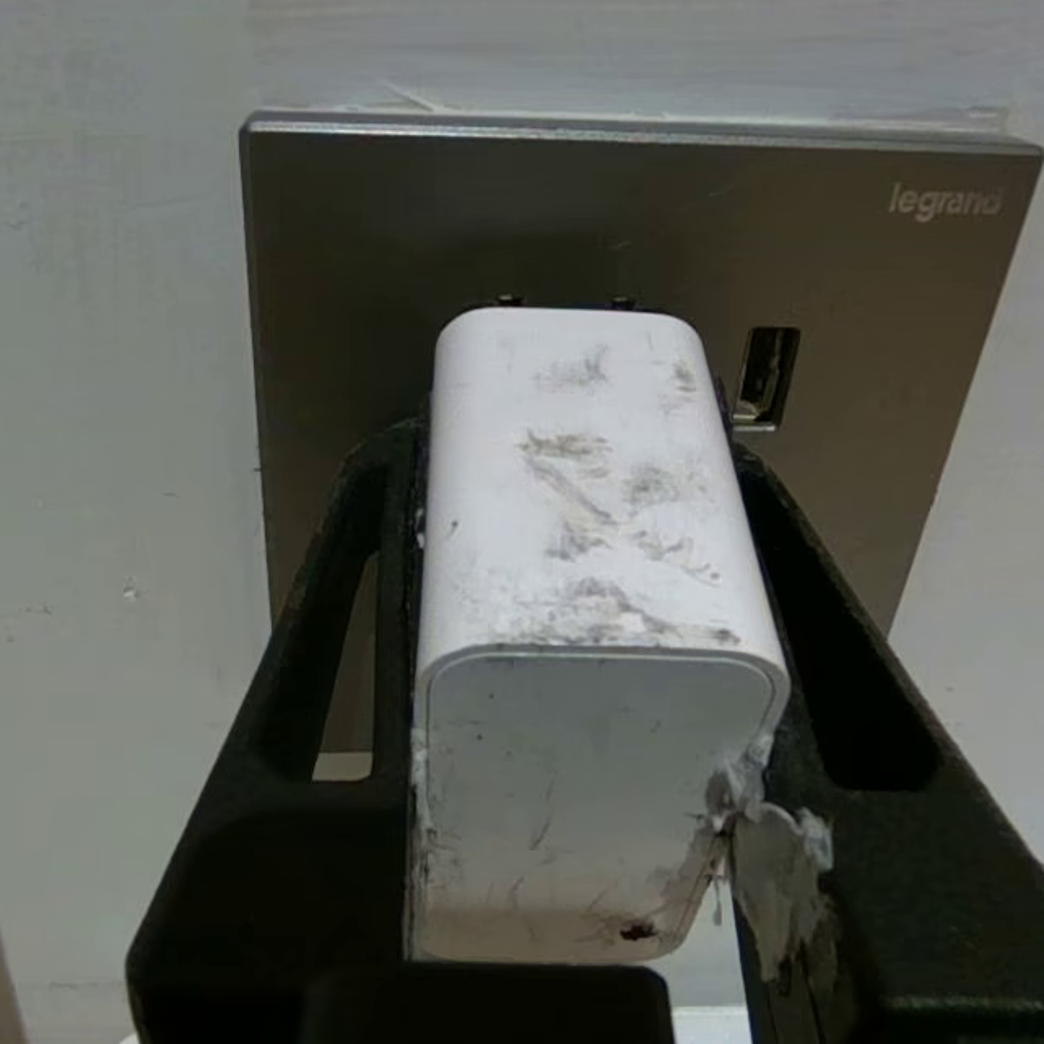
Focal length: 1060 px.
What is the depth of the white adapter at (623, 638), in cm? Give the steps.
Actual size ~ 2.9 cm
Endpoints: (419, 631), (781, 644)
Size in the image = sqrt((781 - 419)**2 + (644 - 631)**2) = 362 px
Depth = focal length * actual size / size in the image = 1060 * 2.9 / 362 = 8.5 cm
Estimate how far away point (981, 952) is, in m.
0.067
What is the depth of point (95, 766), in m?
0.176
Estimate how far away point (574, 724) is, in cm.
8.8
